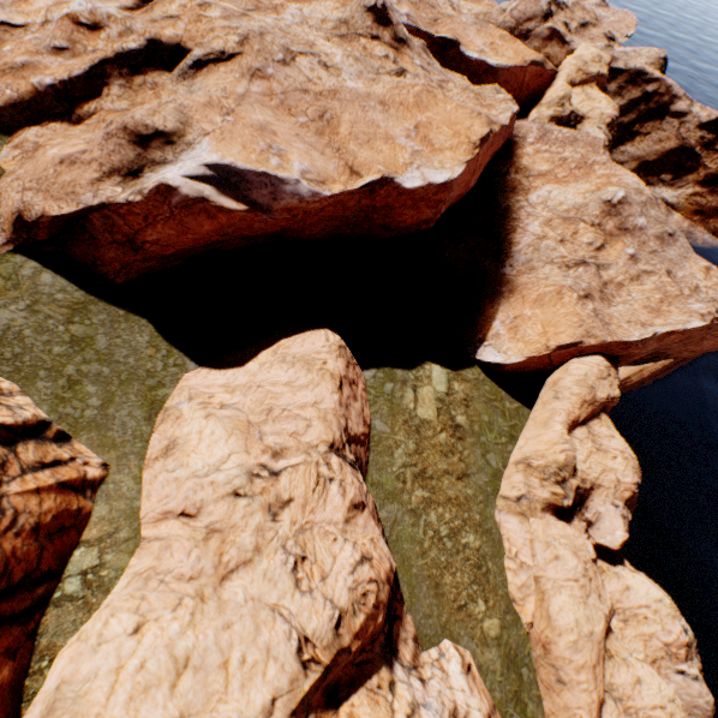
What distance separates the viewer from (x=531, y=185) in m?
37.8

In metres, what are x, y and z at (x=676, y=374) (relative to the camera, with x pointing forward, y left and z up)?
(35.58, -29.05, -1.40)

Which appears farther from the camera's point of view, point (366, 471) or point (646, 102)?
point (646, 102)

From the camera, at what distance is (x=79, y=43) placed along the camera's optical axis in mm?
20593

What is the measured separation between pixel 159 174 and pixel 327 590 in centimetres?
1757

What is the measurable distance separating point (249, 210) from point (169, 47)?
12934 millimetres

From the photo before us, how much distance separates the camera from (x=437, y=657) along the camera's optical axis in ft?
52.1

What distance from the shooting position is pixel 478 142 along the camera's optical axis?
24784 mm

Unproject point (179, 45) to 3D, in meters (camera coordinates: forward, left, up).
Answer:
(22.14, 10.42, 18.18)

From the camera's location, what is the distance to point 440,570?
18.4 metres

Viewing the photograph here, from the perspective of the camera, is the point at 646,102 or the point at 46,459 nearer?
the point at 46,459

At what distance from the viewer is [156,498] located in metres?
13.8

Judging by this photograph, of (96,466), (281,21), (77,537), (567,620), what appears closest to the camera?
(77,537)

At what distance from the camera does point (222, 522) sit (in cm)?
1287

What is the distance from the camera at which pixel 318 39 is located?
31.1 meters

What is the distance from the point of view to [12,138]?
18.5 m

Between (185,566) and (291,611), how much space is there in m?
3.70

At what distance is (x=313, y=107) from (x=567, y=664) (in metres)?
32.5

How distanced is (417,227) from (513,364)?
12205mm

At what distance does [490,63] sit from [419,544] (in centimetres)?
4995

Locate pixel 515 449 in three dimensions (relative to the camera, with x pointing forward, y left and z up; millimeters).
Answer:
(24505, -9921, -5766)

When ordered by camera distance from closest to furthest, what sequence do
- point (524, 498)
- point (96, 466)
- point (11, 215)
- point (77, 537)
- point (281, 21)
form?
point (77, 537) → point (96, 466) → point (11, 215) → point (524, 498) → point (281, 21)

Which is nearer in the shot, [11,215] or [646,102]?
[11,215]
